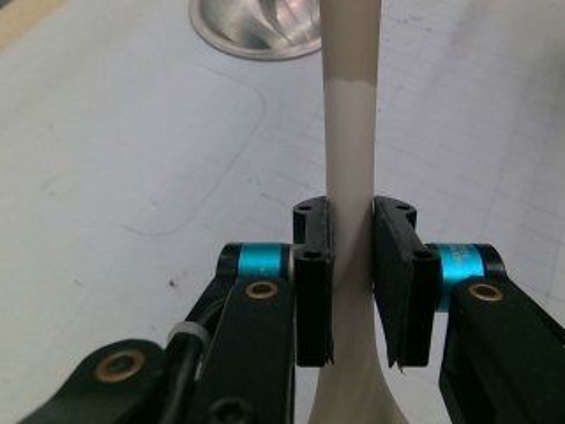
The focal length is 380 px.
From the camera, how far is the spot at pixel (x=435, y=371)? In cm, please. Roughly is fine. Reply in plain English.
Relative to the camera, the spot at pixel (x=435, y=371) sits at a depth of 21cm.

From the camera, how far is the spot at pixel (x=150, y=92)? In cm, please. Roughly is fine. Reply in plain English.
Relative to the camera, the spot at pixel (x=150, y=92) sits at a depth of 31cm.

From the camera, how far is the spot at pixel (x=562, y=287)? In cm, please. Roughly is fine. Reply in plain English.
Relative to the camera, the spot at pixel (x=562, y=287) sits at a depth of 22cm.

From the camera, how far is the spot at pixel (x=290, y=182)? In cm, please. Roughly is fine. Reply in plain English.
Relative to the camera, the spot at pixel (x=290, y=182) sits at a depth of 27cm.

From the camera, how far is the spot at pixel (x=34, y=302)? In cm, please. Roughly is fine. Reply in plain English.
Relative to the camera, the spot at pixel (x=34, y=302) sits at a depth of 24cm.

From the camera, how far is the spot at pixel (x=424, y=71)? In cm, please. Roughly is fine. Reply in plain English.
Relative to the camera, the spot at pixel (x=424, y=71) sits at a depth of 31cm.

